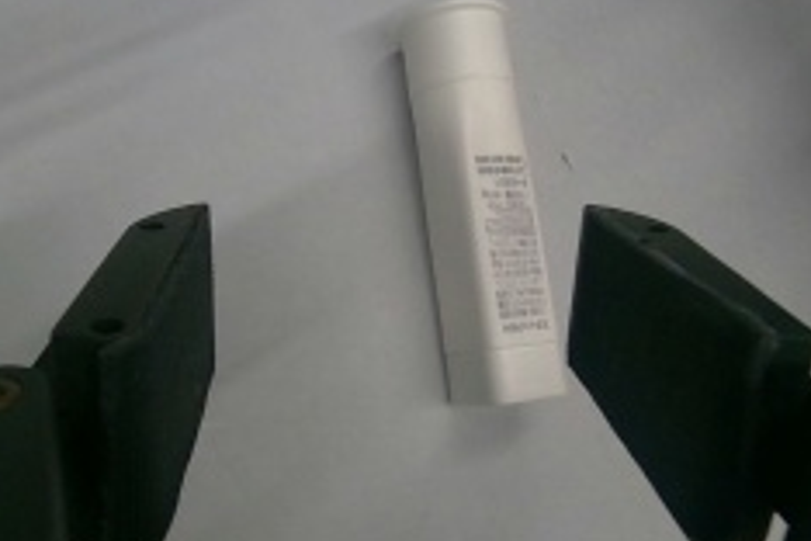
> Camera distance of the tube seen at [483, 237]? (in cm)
17.0cm.
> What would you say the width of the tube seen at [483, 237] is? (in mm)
25mm.
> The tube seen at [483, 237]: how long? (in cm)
9.5cm.
